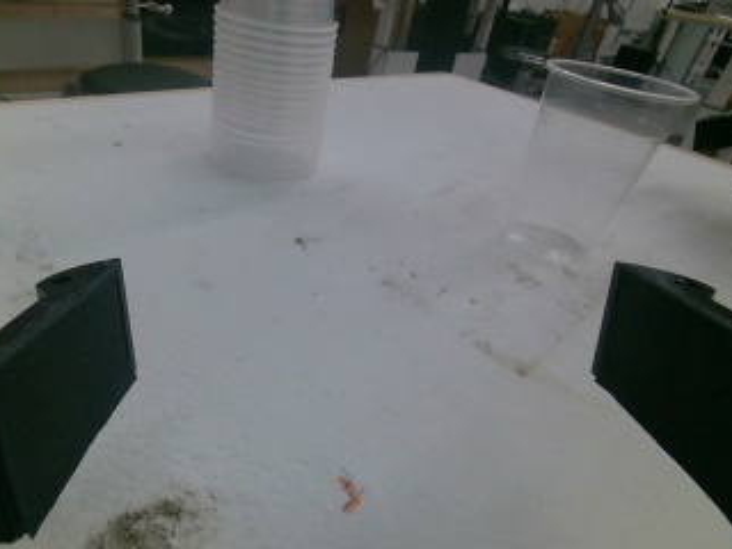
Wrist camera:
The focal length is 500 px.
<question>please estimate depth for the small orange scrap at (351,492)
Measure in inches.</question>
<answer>5.6 in</answer>
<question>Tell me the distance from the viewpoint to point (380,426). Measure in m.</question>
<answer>0.165 m</answer>
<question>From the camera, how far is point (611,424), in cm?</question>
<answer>19.0 cm</answer>
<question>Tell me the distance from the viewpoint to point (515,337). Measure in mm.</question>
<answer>221 mm</answer>
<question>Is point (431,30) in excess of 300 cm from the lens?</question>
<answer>Nope</answer>
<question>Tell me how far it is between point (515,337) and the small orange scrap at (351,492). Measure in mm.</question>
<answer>110 mm</answer>
